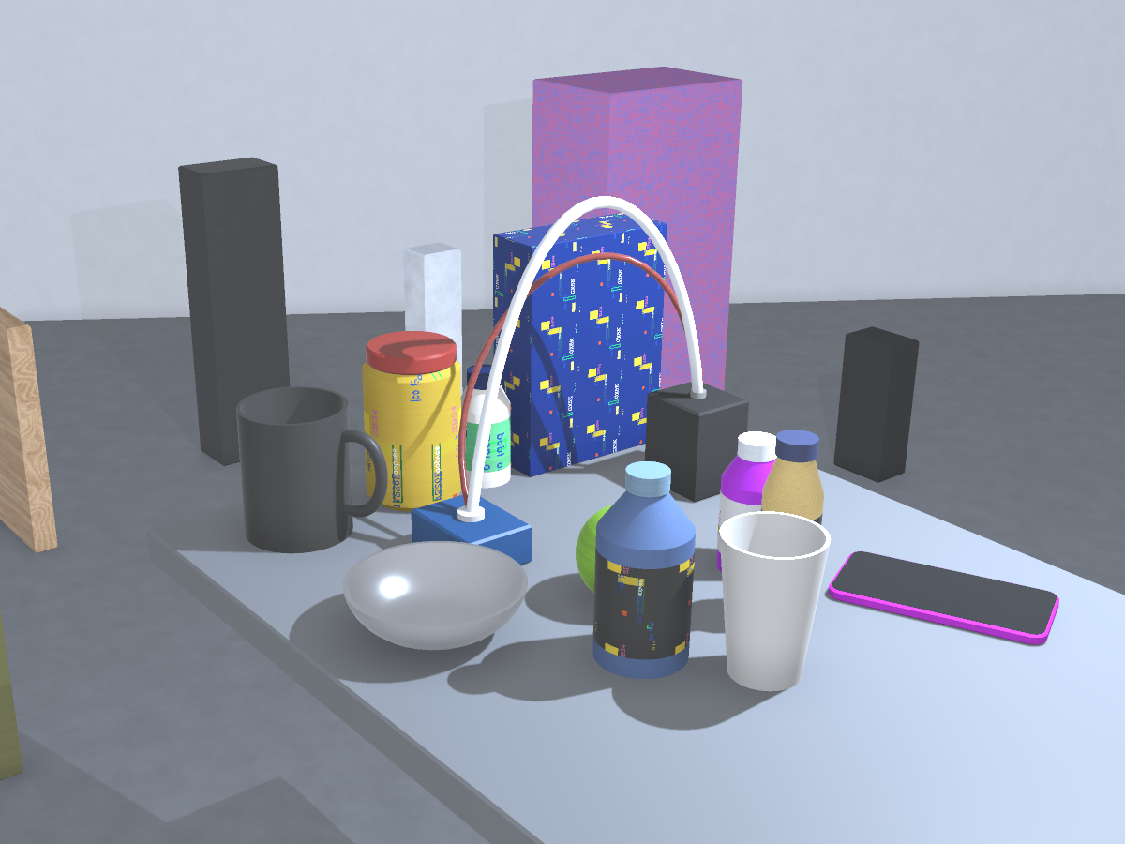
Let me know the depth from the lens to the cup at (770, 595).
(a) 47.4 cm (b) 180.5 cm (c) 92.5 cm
c
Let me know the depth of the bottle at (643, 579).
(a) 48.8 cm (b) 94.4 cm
b
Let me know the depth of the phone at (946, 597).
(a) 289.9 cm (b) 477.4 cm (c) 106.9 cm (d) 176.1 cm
c
